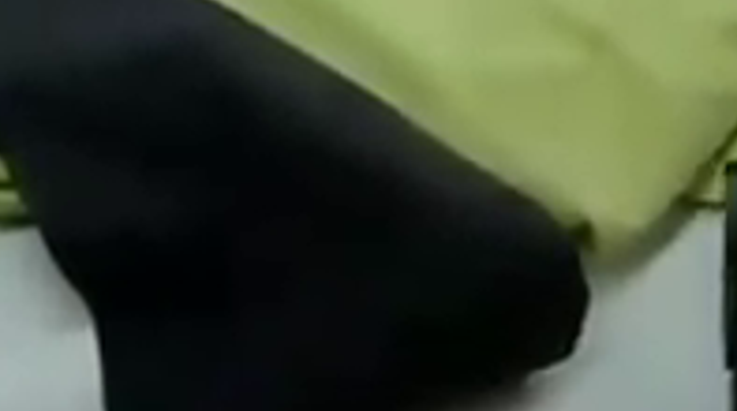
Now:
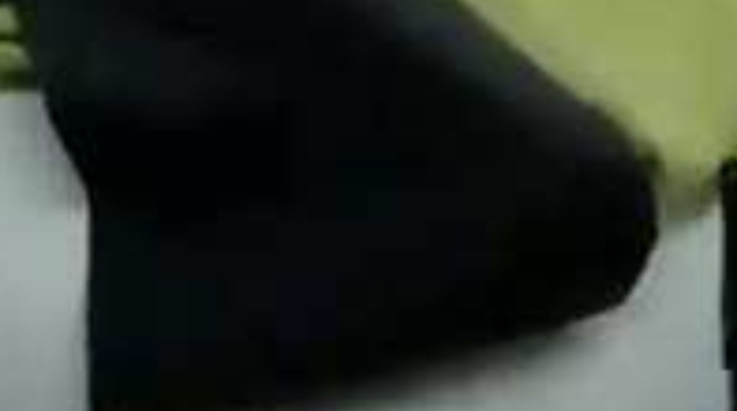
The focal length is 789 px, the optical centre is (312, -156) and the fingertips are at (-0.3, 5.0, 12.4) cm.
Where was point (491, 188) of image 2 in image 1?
[433, 272]
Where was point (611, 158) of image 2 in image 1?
[541, 237]
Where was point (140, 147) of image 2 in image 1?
[133, 262]
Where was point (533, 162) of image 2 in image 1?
[465, 246]
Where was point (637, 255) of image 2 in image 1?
[576, 315]
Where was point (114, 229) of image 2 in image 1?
[119, 337]
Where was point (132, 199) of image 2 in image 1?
[132, 309]
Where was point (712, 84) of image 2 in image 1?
[636, 151]
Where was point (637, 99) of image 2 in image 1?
[565, 176]
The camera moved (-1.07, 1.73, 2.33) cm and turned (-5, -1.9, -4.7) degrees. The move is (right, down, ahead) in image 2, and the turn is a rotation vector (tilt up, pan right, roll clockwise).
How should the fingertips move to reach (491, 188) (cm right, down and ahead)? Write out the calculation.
Match in image 1: (433, 272)
Lens distortion: too large to triangulate
Estimated depth ≈ 13.4 cm
Right of the camera ≈ 3.3 cm
Down from the camera ≈ 6.4 cm
From the fingertips = (right, down, depth) − fingertips = (3.3, 6.4, 13.4) − (-0.3, 5.0, 12.4) = (3.6, 1.4, 1.0) cm
Between the fingers? maybe
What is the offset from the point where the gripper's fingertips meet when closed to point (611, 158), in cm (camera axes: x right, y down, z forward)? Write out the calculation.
Match in image 1: (541, 237)
Lens distortion: too large to triangulate
Estimated depth ≈ 13.6 cm
Right of the camera ≈ 5.8 cm
Down from the camera ≈ 6.1 cm
From the fingertips = (right, down, depth) − fingertips = (5.8, 6.1, 13.6) − (-0.3, 5.0, 12.4) = (6.1, 1.1, 1.2) cm
Between the fingers? no
